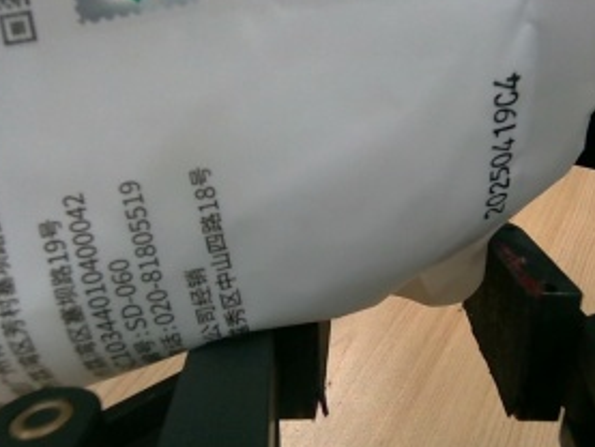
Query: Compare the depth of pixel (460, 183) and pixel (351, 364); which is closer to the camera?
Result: pixel (460, 183)
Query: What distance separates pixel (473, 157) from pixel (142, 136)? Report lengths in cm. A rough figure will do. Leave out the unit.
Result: 4
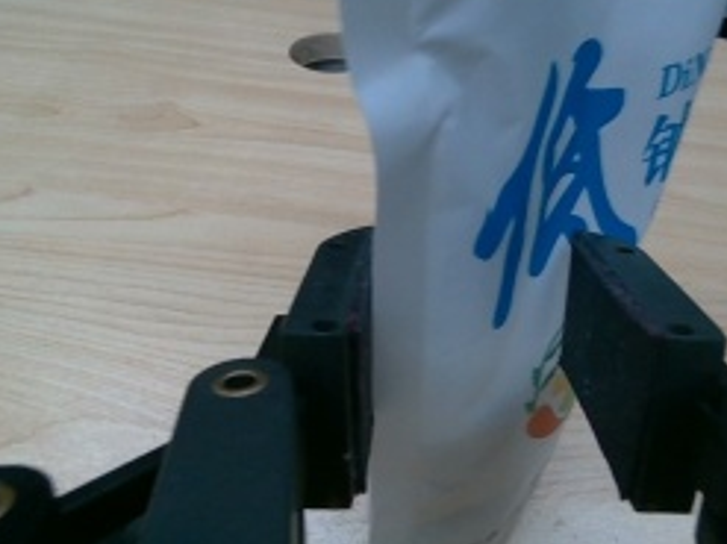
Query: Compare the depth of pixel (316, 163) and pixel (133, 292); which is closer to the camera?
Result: pixel (133, 292)
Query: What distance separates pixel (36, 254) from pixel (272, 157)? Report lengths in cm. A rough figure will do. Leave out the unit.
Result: 10
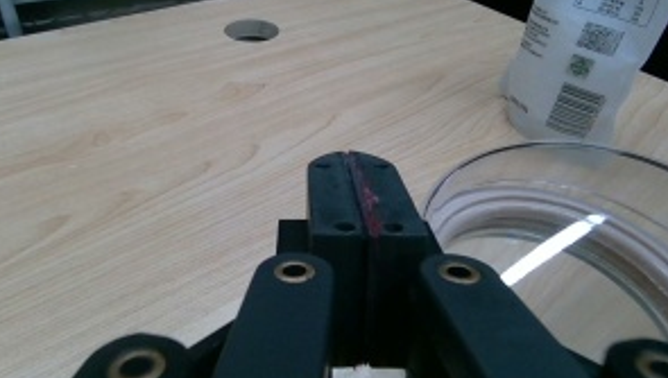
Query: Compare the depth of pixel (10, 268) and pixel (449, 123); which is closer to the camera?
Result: pixel (10, 268)
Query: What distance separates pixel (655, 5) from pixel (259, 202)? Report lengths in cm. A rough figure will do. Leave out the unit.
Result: 23
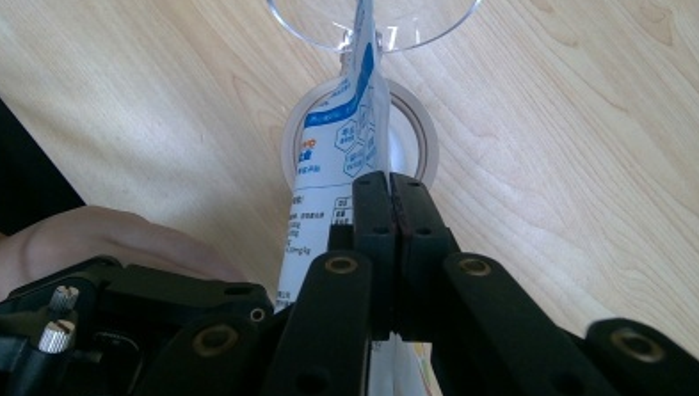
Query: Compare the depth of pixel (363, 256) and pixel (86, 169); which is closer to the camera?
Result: pixel (363, 256)
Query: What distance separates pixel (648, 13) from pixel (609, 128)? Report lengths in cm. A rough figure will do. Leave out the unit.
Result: 10
